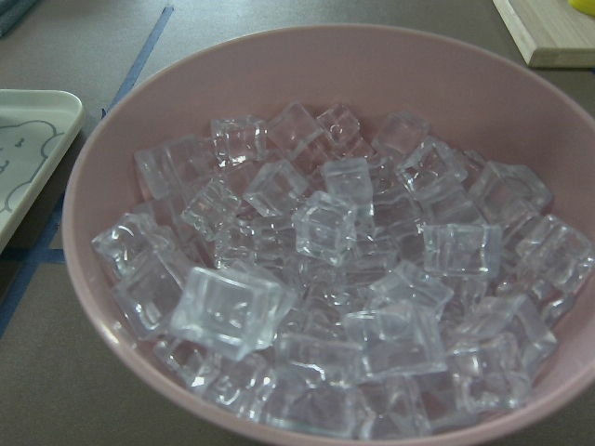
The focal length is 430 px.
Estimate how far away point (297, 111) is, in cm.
24.0
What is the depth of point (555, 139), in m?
0.181
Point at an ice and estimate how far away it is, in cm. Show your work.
Position in the image: (325, 220)
Edges: (293, 215), (355, 239)
Size in pixels = sqrt((355 - 293)^2 + (239 - 215)^2) = 66 px
True size: about 3.0 cm
Distance = focal length * true size / size in pixels = 430 * 3.0 / 66 = 19.5 cm
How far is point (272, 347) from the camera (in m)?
0.141
